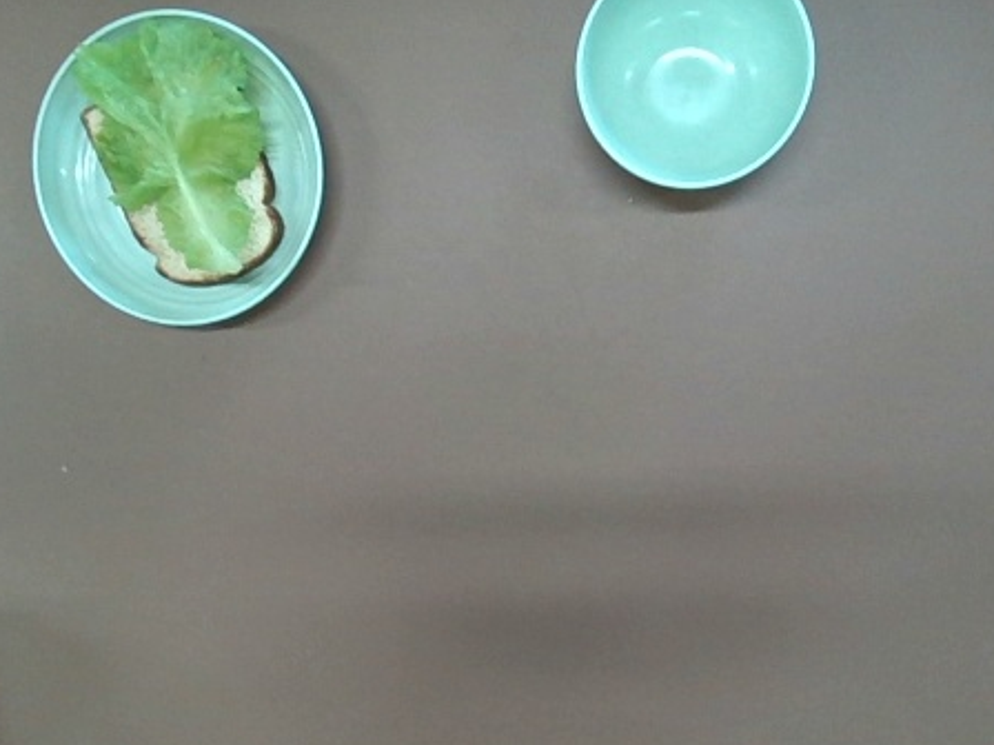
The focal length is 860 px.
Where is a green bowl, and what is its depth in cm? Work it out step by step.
Pixel: (695, 54)
Edge pixels: (577, 64), (813, 64)
Apparent span = 813 - 577 = 236 px
True span ≈ 13.5 cm
Distance from the camera = focal length * true span / apparent span = 860 * 13.5 / 236 = 49.2 cm
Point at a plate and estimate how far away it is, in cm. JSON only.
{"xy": [89, 231], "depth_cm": 58.3}
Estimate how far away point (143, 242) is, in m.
0.58
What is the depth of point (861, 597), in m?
0.58
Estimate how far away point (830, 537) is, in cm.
57.5
